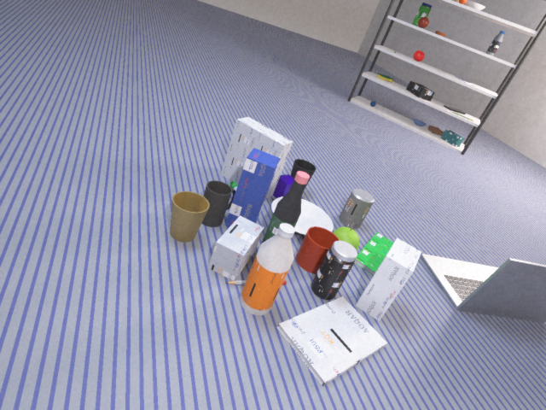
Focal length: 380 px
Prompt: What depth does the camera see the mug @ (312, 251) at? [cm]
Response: 92.1

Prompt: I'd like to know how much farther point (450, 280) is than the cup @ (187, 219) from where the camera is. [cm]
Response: 26.6

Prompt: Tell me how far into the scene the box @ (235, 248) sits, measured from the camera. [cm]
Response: 81.0

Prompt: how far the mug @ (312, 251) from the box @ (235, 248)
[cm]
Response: 20.8

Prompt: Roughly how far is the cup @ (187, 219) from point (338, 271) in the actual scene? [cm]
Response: 35.0

